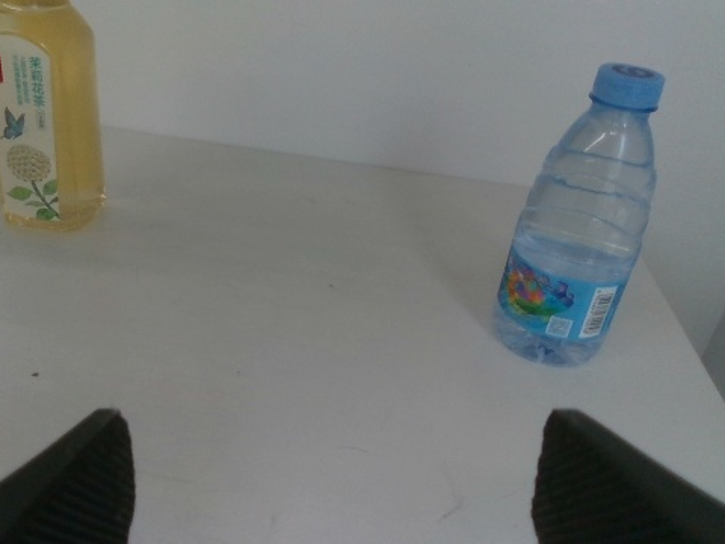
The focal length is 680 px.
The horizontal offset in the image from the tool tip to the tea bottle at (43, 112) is 16.6 centimeters to the left.
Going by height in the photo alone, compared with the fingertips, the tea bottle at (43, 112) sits higher.
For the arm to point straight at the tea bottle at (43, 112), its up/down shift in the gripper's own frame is 1.8 centimeters up.
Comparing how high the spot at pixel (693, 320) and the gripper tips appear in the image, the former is higher.
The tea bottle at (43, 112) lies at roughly 41.6 centimeters from the camera.
